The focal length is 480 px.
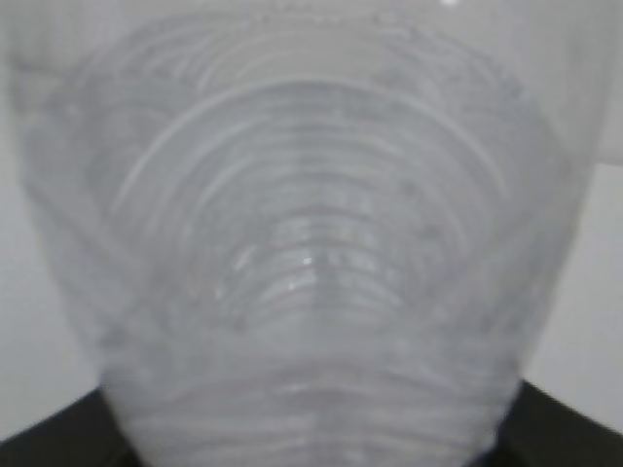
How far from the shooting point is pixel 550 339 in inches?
11.49

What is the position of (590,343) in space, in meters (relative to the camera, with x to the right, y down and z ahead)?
(0.167, 0.077, 0.291)

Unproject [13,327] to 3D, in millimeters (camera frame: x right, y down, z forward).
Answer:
(-170, 63, 272)

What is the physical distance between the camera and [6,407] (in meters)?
0.24

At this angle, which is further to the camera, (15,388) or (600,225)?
(600,225)

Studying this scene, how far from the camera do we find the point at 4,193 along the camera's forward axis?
0.35 metres

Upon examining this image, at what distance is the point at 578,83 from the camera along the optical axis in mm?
398

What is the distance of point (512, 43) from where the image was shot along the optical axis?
0.39 m

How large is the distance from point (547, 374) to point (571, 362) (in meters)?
0.02

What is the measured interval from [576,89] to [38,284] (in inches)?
16.83

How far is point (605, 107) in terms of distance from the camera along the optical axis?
405mm

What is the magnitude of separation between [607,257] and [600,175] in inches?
4.10

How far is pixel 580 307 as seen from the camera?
1.020ft

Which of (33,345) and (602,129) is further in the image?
(602,129)

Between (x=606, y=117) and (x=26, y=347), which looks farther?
(x=606, y=117)

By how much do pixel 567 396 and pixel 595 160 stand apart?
25.0 centimetres

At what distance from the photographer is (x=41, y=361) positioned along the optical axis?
0.26 m

